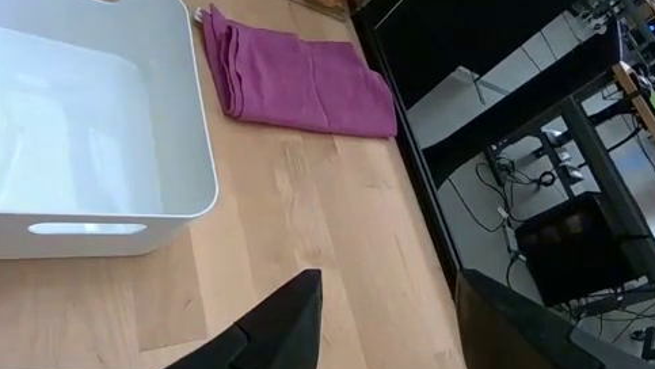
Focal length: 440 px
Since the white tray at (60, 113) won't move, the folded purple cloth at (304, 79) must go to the left in the image to meet it.
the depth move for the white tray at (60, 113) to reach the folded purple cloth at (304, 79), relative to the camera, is farther
